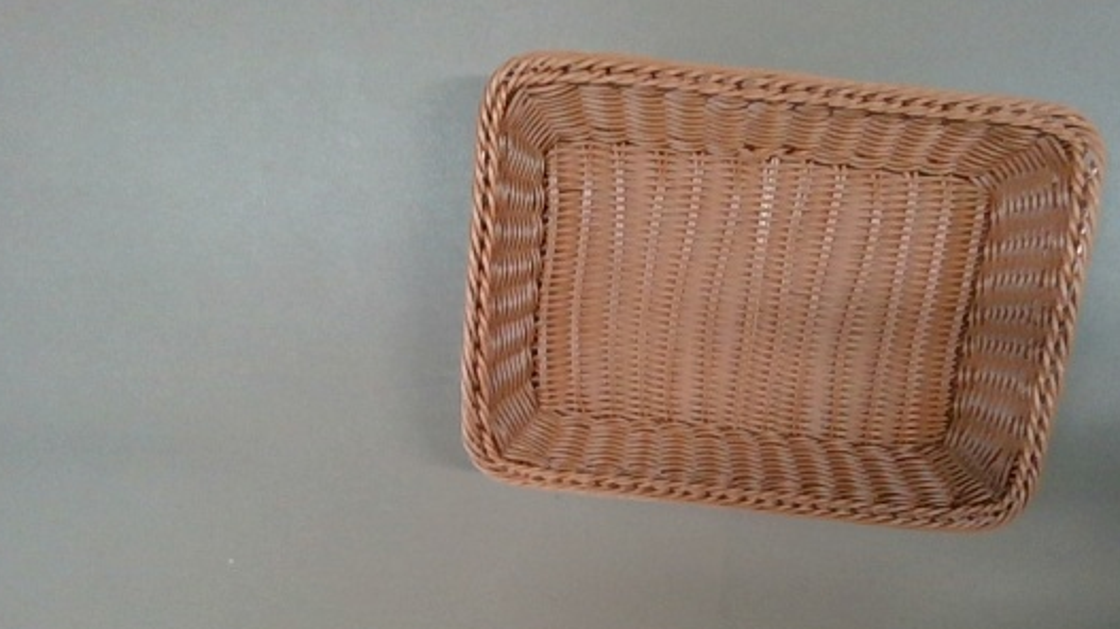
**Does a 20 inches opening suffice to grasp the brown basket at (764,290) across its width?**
yes

